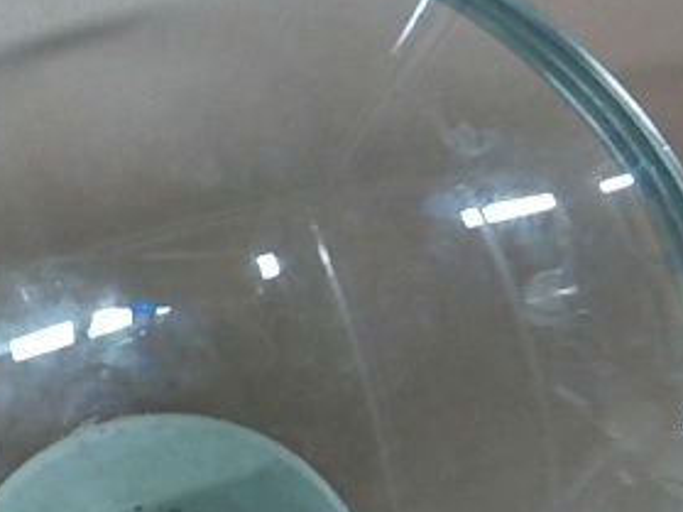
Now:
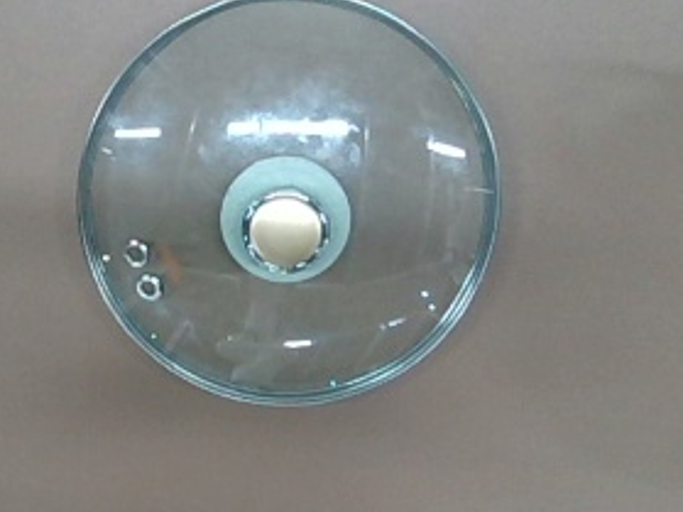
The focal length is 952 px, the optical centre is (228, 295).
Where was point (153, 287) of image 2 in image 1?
out of view
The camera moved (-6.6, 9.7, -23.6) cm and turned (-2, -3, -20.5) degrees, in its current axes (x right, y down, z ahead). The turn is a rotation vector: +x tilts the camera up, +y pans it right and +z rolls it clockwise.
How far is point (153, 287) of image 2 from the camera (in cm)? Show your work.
In image 1: out of view, so can't triangulate
Depth by eye ~ 56.2 cm
